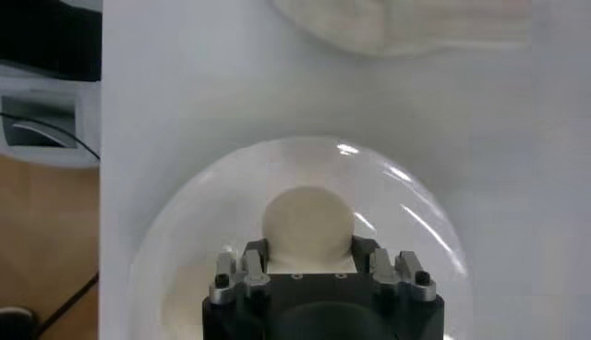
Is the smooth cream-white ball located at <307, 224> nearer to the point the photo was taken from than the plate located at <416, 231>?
yes
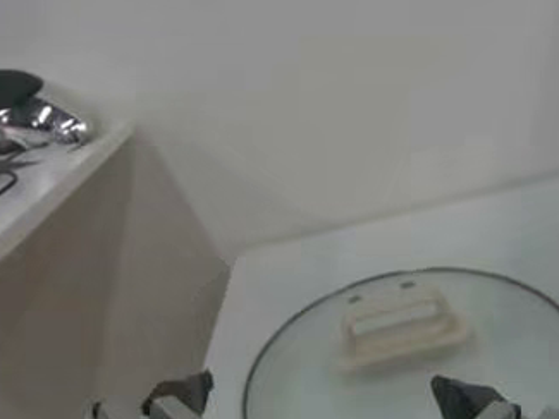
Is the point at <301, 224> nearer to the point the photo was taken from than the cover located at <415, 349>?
no
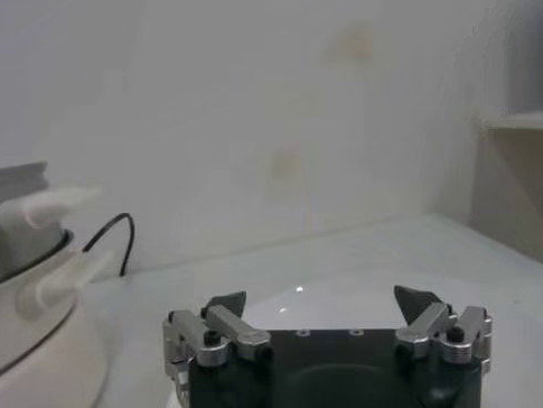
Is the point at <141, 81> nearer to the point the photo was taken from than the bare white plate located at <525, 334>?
no
